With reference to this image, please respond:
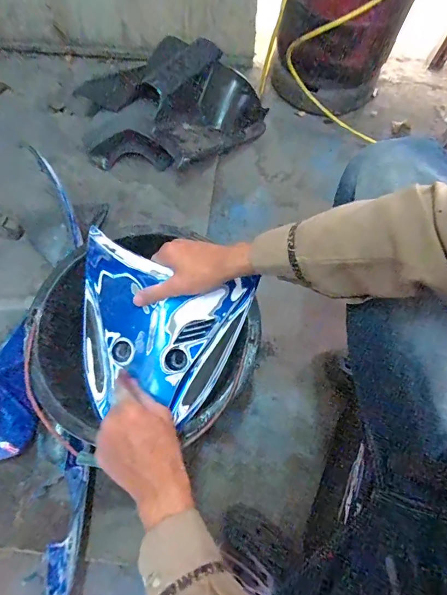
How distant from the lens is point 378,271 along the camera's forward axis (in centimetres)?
37.8

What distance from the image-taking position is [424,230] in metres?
0.340

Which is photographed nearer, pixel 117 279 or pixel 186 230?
pixel 117 279

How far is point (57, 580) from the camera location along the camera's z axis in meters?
0.551

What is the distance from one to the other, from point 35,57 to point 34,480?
3.778ft

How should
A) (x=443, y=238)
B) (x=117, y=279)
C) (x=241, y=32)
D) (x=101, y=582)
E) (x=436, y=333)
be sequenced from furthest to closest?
(x=241, y=32) → (x=101, y=582) → (x=117, y=279) → (x=436, y=333) → (x=443, y=238)

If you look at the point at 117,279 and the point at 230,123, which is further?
the point at 230,123

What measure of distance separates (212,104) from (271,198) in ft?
0.894

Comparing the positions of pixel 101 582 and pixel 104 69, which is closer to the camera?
pixel 101 582

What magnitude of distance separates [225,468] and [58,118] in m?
0.999

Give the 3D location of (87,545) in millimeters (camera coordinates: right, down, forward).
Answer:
(-245, 448, 667)

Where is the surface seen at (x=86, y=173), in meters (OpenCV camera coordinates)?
(-0.339, -0.308, 0.915)

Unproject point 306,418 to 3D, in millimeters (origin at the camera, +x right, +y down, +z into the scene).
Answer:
(165, 240, 730)

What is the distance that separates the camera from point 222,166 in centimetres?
93.6

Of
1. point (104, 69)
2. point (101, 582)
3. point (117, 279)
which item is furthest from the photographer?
point (104, 69)

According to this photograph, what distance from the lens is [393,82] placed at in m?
1.063

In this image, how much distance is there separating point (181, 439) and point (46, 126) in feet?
3.092

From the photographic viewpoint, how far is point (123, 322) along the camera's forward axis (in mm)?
498

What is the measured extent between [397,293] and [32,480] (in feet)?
2.252

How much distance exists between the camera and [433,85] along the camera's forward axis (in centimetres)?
105.9

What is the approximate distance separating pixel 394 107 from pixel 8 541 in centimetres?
134.4

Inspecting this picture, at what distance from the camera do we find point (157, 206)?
0.890 meters

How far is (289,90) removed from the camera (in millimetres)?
1001
